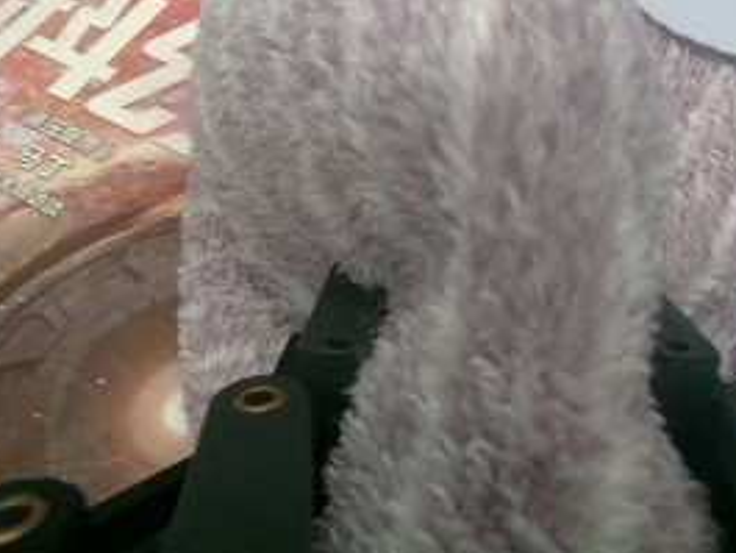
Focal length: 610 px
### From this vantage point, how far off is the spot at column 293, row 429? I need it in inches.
Approx. 2.6 inches

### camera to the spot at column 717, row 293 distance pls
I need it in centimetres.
Approx. 9.8 centimetres

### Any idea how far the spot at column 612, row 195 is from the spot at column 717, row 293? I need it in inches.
Approx. 1.7 inches

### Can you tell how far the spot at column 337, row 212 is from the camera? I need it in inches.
Approx. 3.5 inches

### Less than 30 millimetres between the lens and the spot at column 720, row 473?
No

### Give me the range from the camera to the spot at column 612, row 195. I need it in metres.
Approx. 0.071 metres

